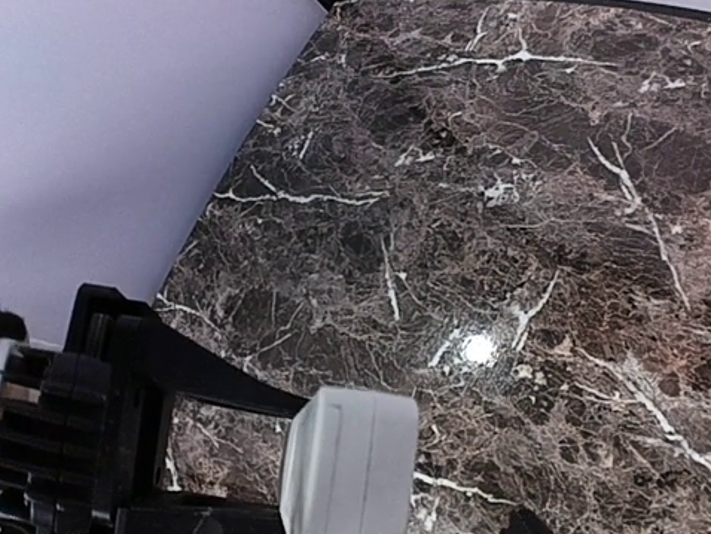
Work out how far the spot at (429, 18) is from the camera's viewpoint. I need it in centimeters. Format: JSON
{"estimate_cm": 57.4}

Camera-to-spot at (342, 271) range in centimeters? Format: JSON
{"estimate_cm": 49.9}

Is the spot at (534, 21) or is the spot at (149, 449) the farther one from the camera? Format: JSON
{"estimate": "spot at (534, 21)"}

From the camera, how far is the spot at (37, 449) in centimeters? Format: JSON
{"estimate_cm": 7.7}

